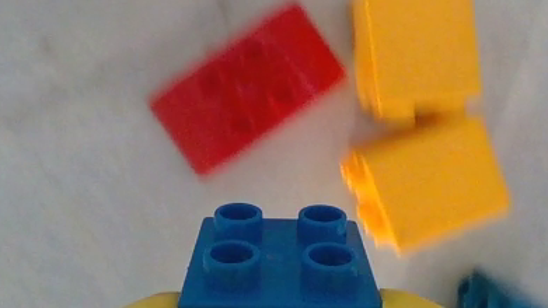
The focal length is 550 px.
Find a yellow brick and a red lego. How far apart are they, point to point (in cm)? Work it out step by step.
Yellow brick: pixel (426, 181), depth: about 16.6 cm
Red lego: pixel (261, 79), depth: about 17.3 cm
Gap across the image: about 5.9 cm
Depth gap = 17.3 - 16.6 = 0.7 cm
Distance = sqrt(gap across the image^2 + depth gap^2) = sqrt(5.9^2 + 0.7^2) = 5.9 cm
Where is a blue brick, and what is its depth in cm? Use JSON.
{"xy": [279, 303], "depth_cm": 8.4}
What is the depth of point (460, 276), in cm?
20.1
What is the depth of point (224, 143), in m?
0.17
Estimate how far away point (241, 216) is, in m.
0.11
